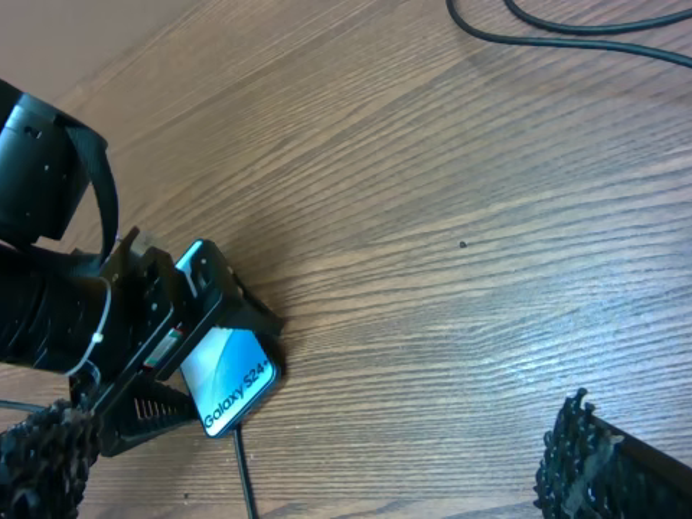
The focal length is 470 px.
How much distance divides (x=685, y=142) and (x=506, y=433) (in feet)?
0.601

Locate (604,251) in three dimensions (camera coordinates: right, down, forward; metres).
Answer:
(0.140, -0.004, 0.258)

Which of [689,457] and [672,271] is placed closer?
[689,457]

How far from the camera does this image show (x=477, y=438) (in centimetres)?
26.1

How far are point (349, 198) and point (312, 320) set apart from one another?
0.313ft

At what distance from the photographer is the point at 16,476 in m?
0.069

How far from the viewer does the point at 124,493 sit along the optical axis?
1.221ft

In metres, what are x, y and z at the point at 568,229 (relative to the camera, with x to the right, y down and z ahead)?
(0.126, -0.017, 0.271)

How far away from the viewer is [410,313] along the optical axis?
0.302 meters

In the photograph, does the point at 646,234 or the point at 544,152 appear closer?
the point at 646,234

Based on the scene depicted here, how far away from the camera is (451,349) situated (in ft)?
0.924

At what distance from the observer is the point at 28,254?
0.228 m

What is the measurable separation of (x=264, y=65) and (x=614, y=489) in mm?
453

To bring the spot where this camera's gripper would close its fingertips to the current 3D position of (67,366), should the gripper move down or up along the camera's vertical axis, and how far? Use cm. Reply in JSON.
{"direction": "down", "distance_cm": 2.3}

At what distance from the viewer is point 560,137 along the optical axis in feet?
0.947

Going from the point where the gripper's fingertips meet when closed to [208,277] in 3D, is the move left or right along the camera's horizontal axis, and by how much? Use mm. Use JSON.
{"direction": "left", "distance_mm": 79}

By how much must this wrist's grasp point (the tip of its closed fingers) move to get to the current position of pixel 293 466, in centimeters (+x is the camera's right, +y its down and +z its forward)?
(-3.1, 10.2, 21.3)

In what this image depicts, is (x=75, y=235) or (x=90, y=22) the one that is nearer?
(x=75, y=235)

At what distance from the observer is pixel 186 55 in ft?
1.719

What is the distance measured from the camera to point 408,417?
282 millimetres

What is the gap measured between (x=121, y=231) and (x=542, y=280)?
41.3cm

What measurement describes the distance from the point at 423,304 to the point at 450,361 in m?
0.039

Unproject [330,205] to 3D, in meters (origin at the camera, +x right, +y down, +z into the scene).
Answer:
(-0.012, -0.041, 0.358)

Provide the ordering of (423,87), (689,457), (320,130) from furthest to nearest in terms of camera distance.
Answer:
(320,130) > (423,87) > (689,457)

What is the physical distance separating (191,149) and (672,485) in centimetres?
47.2

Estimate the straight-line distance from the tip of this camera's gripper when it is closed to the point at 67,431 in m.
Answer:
0.048

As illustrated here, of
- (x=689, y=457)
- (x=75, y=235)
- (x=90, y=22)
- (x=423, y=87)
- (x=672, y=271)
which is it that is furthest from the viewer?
(x=90, y=22)
